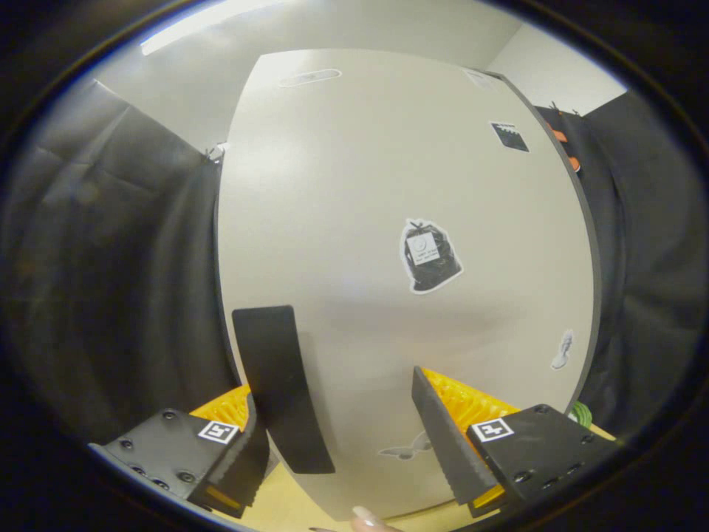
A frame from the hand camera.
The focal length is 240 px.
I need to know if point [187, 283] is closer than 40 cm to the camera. no
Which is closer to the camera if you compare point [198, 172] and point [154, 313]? point [154, 313]
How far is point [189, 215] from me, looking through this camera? 70.2 cm
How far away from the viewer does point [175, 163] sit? 62.1 cm
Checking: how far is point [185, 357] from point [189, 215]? 55.1 cm
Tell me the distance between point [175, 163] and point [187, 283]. 50.6 cm
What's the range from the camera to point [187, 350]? 58.0 cm
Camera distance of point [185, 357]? 55.8 cm
